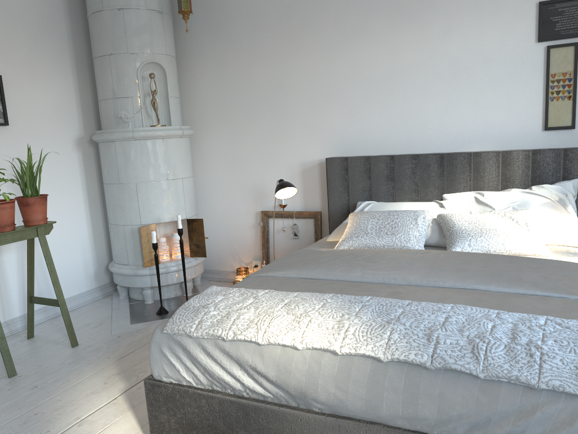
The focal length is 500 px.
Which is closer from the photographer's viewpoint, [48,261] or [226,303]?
[226,303]

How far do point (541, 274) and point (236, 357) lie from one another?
4.36ft

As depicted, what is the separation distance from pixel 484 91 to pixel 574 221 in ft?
3.32

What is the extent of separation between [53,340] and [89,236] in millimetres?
1037

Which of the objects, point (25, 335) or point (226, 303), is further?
point (25, 335)

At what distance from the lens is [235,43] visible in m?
3.96

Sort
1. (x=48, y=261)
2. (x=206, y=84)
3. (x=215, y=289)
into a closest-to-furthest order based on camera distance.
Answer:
(x=215, y=289), (x=48, y=261), (x=206, y=84)

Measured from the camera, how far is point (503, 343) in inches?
57.3

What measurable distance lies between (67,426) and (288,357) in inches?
48.7

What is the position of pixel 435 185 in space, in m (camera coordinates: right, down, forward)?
(0.97, -0.27, 3.32)

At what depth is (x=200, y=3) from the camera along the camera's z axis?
13.2 feet

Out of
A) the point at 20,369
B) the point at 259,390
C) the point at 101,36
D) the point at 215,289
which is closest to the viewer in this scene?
the point at 259,390

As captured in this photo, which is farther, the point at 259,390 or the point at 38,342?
the point at 38,342

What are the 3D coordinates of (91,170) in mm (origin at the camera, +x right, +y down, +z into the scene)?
(-1608, -453, 4068)

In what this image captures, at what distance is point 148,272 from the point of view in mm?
3794

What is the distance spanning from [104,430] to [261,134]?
2.51 metres

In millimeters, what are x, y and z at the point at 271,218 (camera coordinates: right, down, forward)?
(-146, -64, 4110)

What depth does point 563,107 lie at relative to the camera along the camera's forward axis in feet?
10.0

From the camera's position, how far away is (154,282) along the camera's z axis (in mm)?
3839

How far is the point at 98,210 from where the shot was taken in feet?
13.6

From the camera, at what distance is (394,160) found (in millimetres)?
3417

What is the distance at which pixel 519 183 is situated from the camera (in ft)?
10.2

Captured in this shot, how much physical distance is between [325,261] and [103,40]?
244cm
